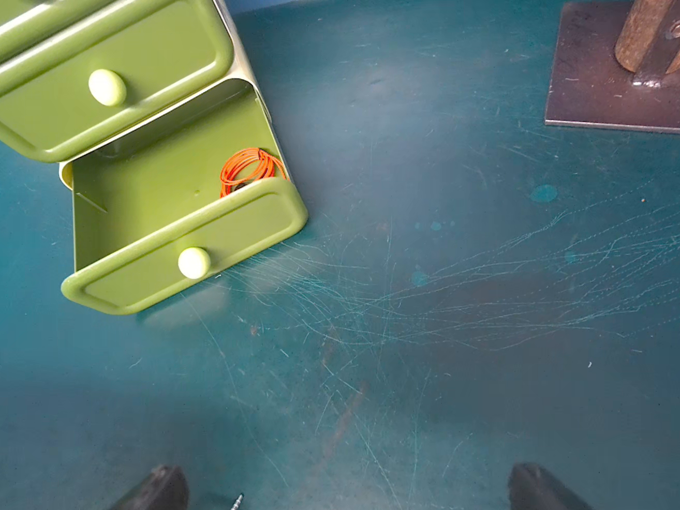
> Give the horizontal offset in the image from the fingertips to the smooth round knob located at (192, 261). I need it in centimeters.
12.0 cm to the left
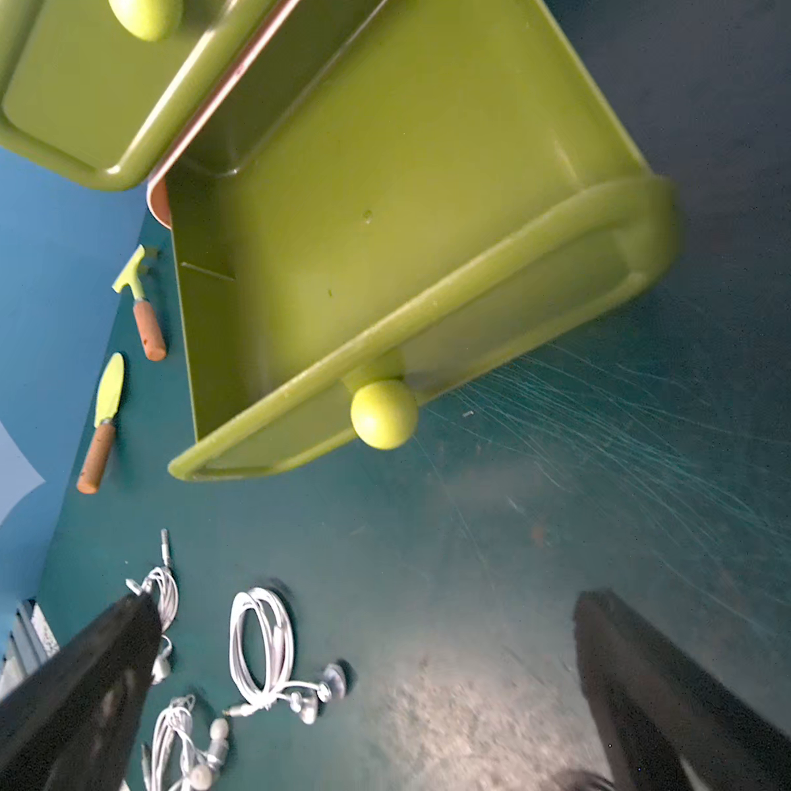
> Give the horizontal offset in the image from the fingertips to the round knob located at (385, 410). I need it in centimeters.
1.0 cm to the right
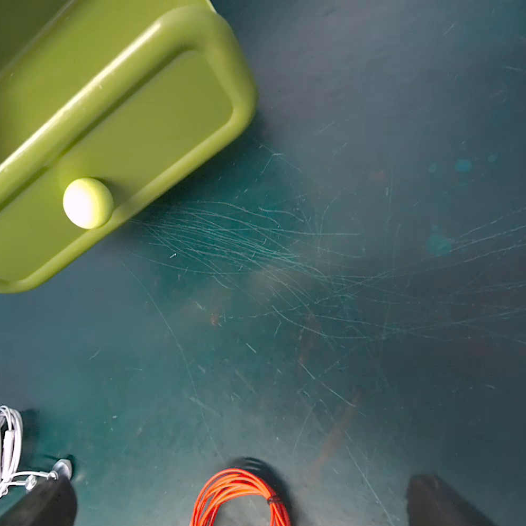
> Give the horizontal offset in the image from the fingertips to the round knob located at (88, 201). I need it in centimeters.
7.3 cm to the left
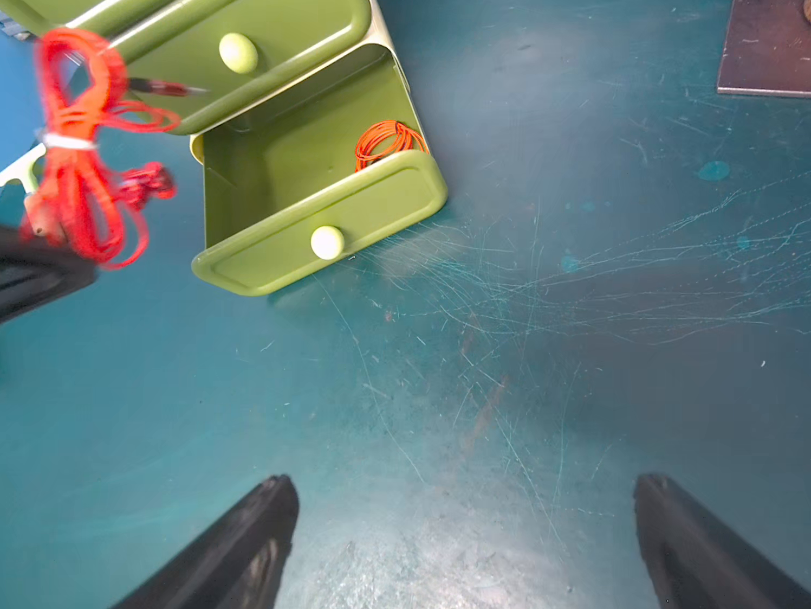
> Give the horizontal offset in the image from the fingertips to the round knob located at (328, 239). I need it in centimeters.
9.9 cm to the left
